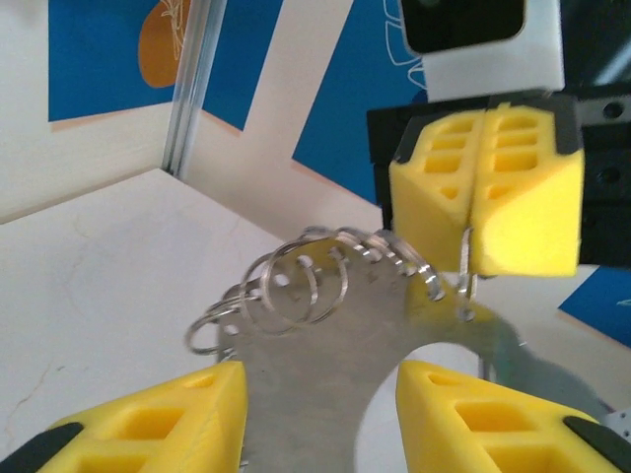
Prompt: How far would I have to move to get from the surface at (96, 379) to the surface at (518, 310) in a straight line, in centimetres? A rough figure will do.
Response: About 66 cm.

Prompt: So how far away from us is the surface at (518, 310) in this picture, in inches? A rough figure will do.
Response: About 27 in.

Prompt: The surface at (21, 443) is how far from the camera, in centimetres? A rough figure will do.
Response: About 34 cm.

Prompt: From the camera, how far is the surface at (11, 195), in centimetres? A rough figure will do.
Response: About 53 cm.

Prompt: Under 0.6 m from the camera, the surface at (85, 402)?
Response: Yes.

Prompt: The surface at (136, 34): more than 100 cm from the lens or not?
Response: No.

